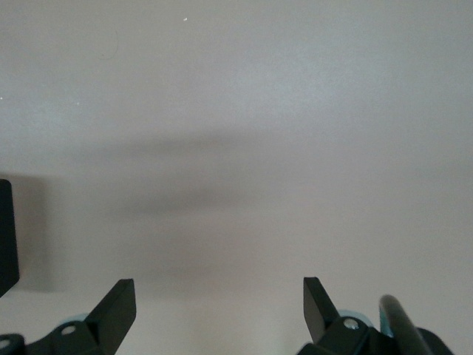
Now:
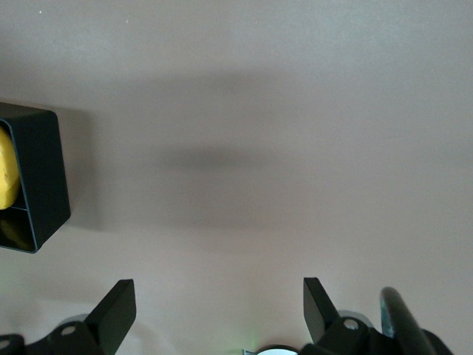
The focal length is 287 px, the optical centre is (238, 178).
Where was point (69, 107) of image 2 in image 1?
[23, 175]
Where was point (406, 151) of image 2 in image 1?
[315, 193]
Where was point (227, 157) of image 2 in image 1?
[169, 210]
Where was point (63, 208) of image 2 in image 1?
[11, 273]
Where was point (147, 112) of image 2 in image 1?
[96, 175]
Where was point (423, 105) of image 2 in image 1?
[320, 156]
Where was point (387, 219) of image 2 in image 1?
[312, 252]
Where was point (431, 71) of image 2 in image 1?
[321, 131]
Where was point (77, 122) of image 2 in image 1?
[30, 188]
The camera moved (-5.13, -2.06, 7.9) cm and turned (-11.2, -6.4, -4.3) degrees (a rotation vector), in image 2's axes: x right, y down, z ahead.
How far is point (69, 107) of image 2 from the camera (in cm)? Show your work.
Match in image 1: (23, 175)
Lens distortion: small
Corrected for the turn = (23, 175) rotated by (11.2, 6.4, 4.3) degrees = (68, 106)
Disparity in x = 68 - 69 = -1 px, too small to triangulate
Estimated depth ~ 48.6 cm
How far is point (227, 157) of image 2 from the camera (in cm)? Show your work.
Match in image 1: (169, 210)
Lens distortion: small
Corrected for the turn = (169, 210) rotated by (11.2, 6.4, 4.3) degrees = (202, 150)
Disparity in x = 202 - 227 = -25 px
Pixels from centre = 202 - 238 = -36 px
Depth = (focal length * move right - pixels from centre * move ahead) / disparity = (287 * (-5.13) - (-36) * 7.9) / (-25) = (-1472.31 - (-284.4)) / (-25) = -1187.91 / (-25) = 47.5 cm
